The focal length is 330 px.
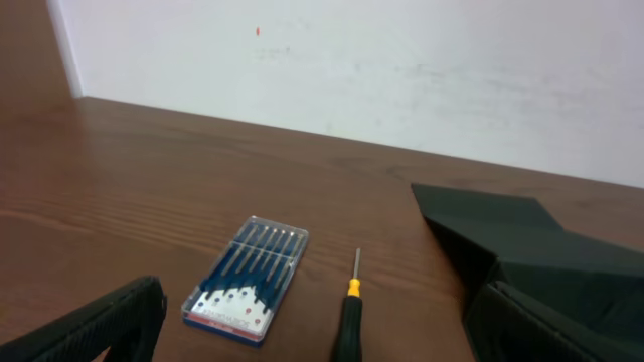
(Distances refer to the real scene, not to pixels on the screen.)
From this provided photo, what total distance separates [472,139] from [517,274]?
0.38 metres

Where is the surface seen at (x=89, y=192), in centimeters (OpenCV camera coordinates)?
(-28.7, 1.3, 39.4)

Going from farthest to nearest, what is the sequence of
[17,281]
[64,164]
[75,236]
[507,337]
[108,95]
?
1. [108,95]
2. [64,164]
3. [75,236]
4. [17,281]
5. [507,337]

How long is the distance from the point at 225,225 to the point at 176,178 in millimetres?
125

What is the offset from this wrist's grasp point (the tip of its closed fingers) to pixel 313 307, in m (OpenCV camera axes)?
(-0.009, 0.078, 0.196)

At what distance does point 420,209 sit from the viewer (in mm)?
443

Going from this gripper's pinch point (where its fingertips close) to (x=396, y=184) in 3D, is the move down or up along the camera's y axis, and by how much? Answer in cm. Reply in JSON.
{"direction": "up", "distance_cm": 2.9}

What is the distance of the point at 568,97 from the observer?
525mm

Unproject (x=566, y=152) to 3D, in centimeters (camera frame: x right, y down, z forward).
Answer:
(42.6, -5.2, 57.0)

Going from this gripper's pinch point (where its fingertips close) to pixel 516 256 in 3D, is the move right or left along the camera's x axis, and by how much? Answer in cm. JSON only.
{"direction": "right", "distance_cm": 15.6}

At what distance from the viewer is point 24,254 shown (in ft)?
0.99

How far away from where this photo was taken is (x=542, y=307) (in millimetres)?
75

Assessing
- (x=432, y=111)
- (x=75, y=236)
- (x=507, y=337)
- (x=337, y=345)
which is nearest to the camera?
(x=507, y=337)

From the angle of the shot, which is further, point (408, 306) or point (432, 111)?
point (432, 111)

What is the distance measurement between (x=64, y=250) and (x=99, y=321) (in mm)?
318

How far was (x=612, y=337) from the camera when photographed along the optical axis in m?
0.29

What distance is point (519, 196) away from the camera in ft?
1.66

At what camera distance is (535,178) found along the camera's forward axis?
565 millimetres

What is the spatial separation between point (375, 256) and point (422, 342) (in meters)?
0.10

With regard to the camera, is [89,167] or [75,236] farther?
[89,167]

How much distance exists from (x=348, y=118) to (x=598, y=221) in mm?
413

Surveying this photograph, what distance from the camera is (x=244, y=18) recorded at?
21.13 inches

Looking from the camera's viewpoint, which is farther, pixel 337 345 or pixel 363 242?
pixel 363 242

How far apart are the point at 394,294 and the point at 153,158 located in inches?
15.25

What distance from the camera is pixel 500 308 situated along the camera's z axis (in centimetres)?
8.6

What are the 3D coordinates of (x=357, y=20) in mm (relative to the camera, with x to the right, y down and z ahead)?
(52, -254, 513)

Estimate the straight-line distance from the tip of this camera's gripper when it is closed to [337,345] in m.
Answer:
0.18
